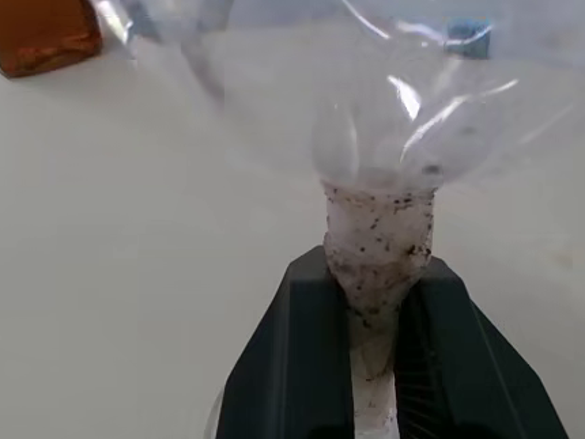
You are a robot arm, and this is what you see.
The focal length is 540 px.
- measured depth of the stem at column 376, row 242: 0.072 m
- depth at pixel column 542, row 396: 0.063 m
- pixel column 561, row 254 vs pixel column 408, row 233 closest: pixel column 408, row 233
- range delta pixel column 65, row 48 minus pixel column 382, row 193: 0.216 m
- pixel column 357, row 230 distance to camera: 0.072 m
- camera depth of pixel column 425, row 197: 0.070 m
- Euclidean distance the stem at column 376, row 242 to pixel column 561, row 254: 0.132 m
